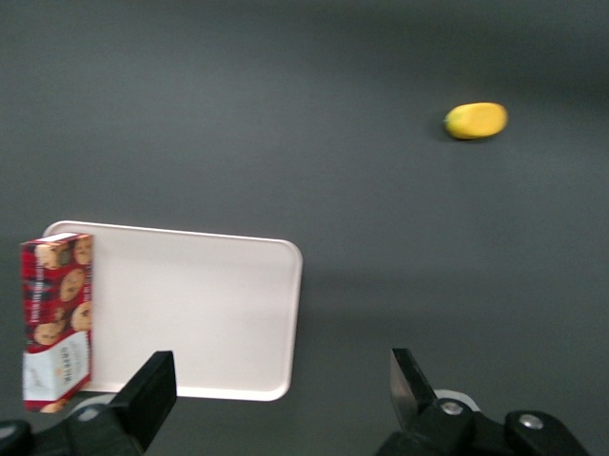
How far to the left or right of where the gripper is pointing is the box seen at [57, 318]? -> 311 mm left
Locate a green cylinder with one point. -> not visible
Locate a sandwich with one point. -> no sandwich in view
